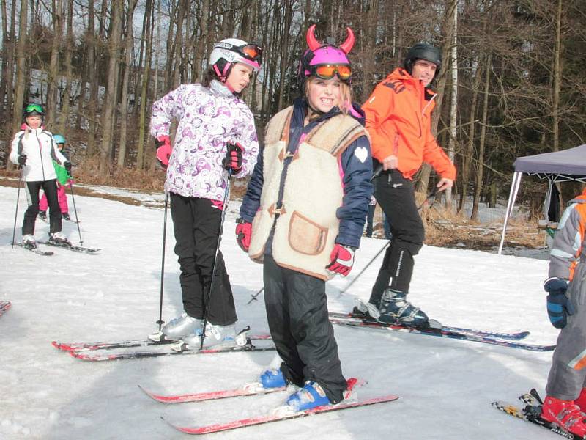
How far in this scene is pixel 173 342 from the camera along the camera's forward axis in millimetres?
3572

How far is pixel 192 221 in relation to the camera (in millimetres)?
3658

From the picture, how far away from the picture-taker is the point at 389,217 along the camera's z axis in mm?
4285

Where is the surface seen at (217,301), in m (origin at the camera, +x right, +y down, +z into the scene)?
(-0.47, 0.51, 3.63)

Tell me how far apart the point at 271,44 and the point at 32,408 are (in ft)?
108

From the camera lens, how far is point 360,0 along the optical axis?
1060 inches

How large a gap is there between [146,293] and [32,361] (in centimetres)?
215

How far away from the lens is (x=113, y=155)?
30.2 m

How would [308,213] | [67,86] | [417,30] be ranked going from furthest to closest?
1. [67,86]
2. [417,30]
3. [308,213]

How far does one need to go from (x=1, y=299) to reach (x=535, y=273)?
6.45m

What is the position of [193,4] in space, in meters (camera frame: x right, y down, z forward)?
(-4.85, -10.43, 28.08)

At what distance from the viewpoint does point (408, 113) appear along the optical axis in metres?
4.15

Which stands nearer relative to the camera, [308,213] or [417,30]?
[308,213]

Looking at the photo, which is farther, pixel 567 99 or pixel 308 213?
pixel 567 99

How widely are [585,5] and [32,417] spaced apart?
2356cm

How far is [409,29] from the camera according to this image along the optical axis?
50.4 feet

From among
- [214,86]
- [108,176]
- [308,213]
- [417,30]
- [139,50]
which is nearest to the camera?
[308,213]

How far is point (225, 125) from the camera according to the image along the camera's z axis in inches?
141

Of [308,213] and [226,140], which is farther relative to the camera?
[226,140]

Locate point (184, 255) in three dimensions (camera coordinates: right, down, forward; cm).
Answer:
(-69, 23, 367)

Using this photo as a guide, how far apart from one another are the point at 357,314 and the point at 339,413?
184cm

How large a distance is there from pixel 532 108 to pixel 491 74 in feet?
21.4

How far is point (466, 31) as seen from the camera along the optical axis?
50.9ft
